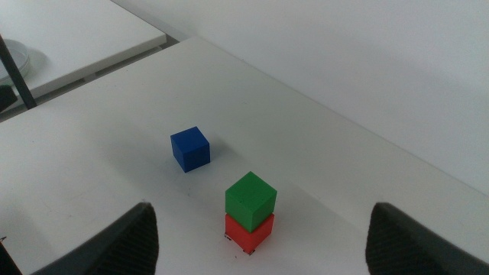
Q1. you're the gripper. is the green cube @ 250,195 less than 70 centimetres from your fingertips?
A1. yes

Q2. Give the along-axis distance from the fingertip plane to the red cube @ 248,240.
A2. Looks like 11.8 inches.

